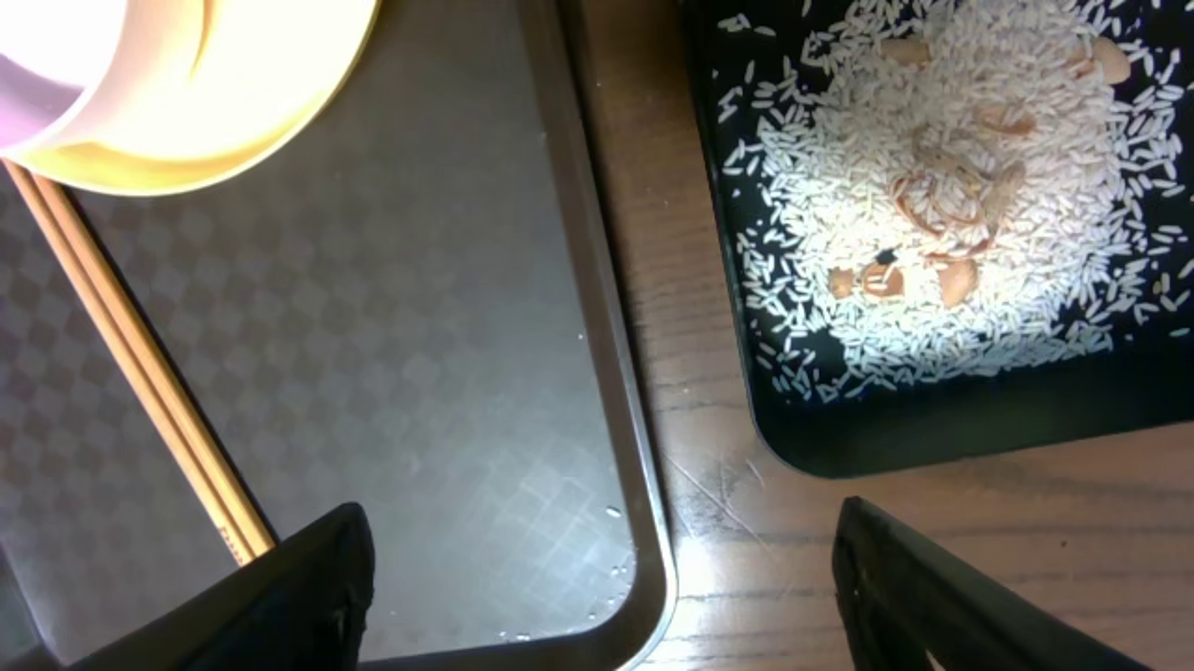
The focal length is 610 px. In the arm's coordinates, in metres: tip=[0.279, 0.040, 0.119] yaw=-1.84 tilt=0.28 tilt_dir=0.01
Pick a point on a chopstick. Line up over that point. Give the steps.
Chopstick: at (142, 364)
Going straight down, the gripper lands at: (620, 373)
Offset right in the image: about -0.189 m
Offset up in the image: about 0.000 m
Image right, in the arm's axes = (cos(yaw), sin(yaw)) = (cos(-1.84), sin(-1.84)) = (-0.266, -0.964)
Image up, in the arm's axes = (-sin(yaw), cos(yaw)) = (0.964, -0.266)
Move = offset right * image right + offset up * image up = -0.189 * (-0.266, -0.964) + 0.000 * (0.964, -0.266) = (0.050, 0.182) m
Target = tip + move = (0.279, 0.040) + (0.050, 0.182) = (0.329, 0.222) m
Distance to move = sqrt(0.050^2 + 0.182^2) = 0.189 m
Lined up already (within 0.02 m)? 0.189 >= 0.02, so no
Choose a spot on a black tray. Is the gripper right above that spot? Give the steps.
Black tray: at (1122, 390)
Going straight down, the gripper lands at: (620, 373)
Offset right in the image: about 0.160 m
Offset up in the image: about 0.002 m
Image right, in the arm's axes = (cos(yaw), sin(yaw)) = (cos(-1.84), sin(-1.84)) = (-0.266, -0.964)
Image up, in the arm's axes = (-sin(yaw), cos(yaw)) = (0.964, -0.266)
Move = offset right * image right + offset up * image up = 0.160 * (-0.266, -0.964) + 0.002 * (0.964, -0.266) = (-0.041, -0.155) m
Target = tip + move = (0.279, 0.040) + (-0.041, -0.155) = (0.238, -0.115) m
Distance to move = sqrt((-0.041)^2 + (-0.155)^2) = 0.160 m
Lined up (within 0.02 m)? 0.160 >= 0.02, so no
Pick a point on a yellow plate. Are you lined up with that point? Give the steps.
Yellow plate: at (284, 45)
Going straight down, the gripper lands at: (620, 373)
Offset right in the image: about -0.117 m
Offset up in the image: about 0.115 m
Image right, in the arm's axes = (cos(yaw), sin(yaw)) = (cos(-1.84), sin(-1.84)) = (-0.266, -0.964)
Image up, in the arm's axes = (-sin(yaw), cos(yaw)) = (0.964, -0.266)
Move = offset right * image right + offset up * image up = -0.117 * (-0.266, -0.964) + 0.115 * (0.964, -0.266) = (0.142, 0.082) m
Target = tip + move = (0.279, 0.040) + (0.142, 0.082) = (0.421, 0.122) m
Distance to move = sqrt(0.142^2 + 0.082^2) = 0.164 m
Lined up (within 0.02 m)? 0.164 >= 0.02, so no
